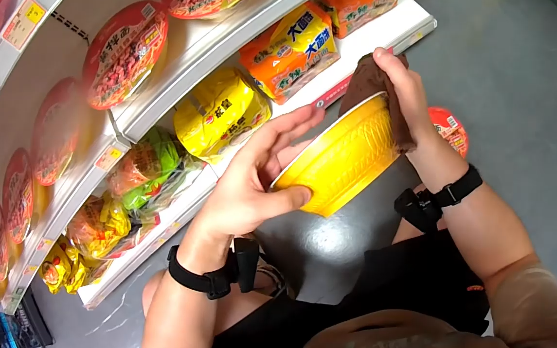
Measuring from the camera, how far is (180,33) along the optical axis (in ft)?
1.426

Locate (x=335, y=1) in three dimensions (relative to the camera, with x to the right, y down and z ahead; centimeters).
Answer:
(12.4, -41.2, 62.0)

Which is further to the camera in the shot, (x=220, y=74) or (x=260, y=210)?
(x=220, y=74)

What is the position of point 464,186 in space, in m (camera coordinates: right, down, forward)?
(0.217, 0.016, 0.302)

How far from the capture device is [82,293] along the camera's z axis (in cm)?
82.5

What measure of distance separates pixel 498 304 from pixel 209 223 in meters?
0.337

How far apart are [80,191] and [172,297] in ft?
1.013

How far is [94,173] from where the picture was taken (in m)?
0.461

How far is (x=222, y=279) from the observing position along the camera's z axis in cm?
32.0

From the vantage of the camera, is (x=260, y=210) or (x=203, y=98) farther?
(x=203, y=98)

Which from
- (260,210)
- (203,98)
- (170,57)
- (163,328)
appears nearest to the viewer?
(260,210)

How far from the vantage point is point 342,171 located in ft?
0.911

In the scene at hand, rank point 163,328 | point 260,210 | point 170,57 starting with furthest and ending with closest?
point 170,57
point 163,328
point 260,210

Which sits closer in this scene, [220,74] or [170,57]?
[170,57]

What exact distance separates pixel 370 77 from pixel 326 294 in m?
0.692

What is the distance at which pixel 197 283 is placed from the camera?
12.26 inches

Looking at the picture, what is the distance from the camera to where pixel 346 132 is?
27.0cm

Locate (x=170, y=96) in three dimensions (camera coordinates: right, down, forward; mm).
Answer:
(-178, -122, 450)

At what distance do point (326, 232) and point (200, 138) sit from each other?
43.9 cm

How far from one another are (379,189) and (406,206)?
0.471 m

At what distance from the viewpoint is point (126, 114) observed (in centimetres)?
43.8

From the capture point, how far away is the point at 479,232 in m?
0.298

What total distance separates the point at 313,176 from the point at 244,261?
0.145m
